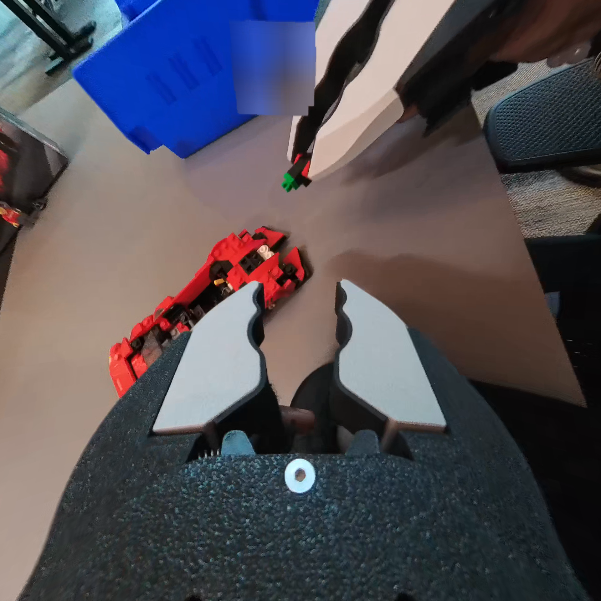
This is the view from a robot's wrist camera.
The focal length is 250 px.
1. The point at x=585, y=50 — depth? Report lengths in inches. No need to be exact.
Approx. 5 inches
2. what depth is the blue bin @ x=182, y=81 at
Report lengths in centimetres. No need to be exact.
Approx. 20 centimetres
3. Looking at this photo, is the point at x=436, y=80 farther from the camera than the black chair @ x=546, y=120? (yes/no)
No
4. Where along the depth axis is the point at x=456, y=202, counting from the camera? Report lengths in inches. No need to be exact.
Approx. 7 inches
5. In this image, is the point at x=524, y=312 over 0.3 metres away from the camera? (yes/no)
No
